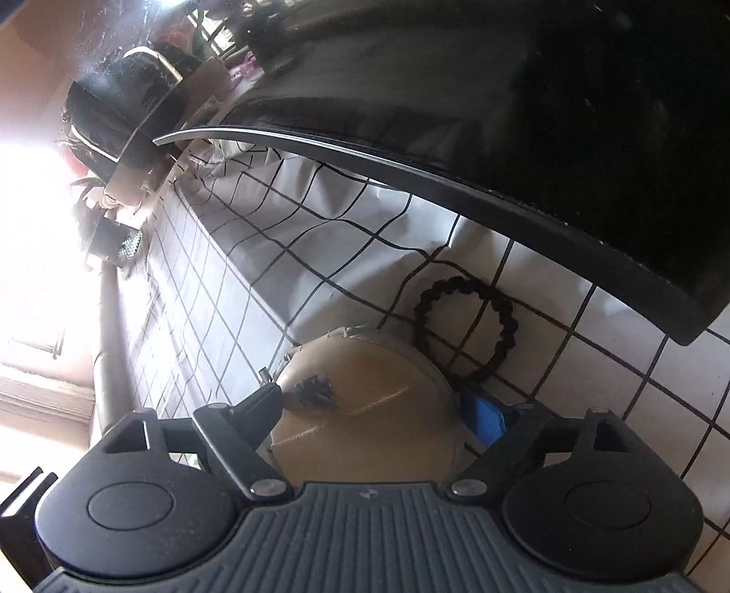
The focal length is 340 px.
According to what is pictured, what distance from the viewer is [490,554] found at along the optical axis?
39mm

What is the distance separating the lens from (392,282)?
17.6 cm

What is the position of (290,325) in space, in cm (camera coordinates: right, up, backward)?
(-4.4, -1.0, -18.8)

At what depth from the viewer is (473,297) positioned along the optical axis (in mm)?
170

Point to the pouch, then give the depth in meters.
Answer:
(365,411), 0.122 meters

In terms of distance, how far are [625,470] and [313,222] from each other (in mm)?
230

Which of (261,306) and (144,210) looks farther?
(144,210)

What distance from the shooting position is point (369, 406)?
0.122 m

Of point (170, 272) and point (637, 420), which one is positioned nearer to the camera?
point (637, 420)

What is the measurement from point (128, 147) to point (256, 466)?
0.740 metres

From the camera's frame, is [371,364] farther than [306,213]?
No

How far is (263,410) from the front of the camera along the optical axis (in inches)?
4.21

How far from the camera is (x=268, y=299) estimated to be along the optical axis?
0.205 metres

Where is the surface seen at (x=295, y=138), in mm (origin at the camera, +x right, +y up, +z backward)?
(-35, 80, -144)

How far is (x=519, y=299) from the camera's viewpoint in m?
0.157

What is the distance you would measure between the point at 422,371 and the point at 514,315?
6.8 cm

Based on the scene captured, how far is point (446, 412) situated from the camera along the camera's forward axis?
12.1 centimetres

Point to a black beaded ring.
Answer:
(466, 329)
